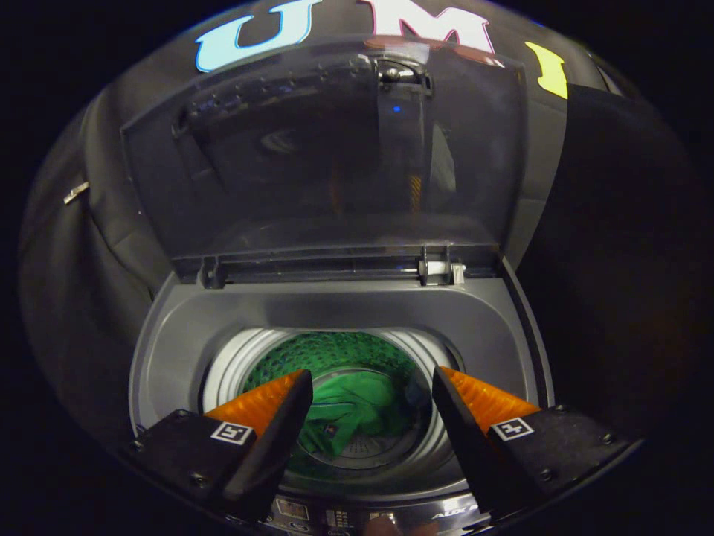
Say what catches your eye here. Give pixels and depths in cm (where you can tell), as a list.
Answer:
- washing machine (338, 313)
- green clothes (355, 406)
- lid (329, 149): 15.1 cm

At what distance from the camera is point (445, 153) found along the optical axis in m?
0.149

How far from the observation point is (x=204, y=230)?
0.642 feet

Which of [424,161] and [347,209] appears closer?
[424,161]

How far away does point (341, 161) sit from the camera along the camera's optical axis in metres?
0.158

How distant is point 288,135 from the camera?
0.461 feet

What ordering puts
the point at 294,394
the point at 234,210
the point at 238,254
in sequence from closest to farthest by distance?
the point at 294,394, the point at 234,210, the point at 238,254

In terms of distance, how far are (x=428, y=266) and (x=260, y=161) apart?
6.46 inches

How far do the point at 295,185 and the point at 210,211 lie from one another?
0.274 ft

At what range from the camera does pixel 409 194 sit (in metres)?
0.176

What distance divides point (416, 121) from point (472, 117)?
0.042 metres

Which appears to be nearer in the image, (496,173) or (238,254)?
(496,173)

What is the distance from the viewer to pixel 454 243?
0.666ft

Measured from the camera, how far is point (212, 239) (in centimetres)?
20.2

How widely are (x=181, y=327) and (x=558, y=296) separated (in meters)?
0.373

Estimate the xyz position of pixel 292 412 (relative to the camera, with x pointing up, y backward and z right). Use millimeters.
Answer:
(-82, -99, -34)

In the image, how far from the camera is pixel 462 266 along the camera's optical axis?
0.195 metres

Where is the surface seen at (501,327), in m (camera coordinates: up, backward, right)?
(-0.055, -0.166, 0.116)
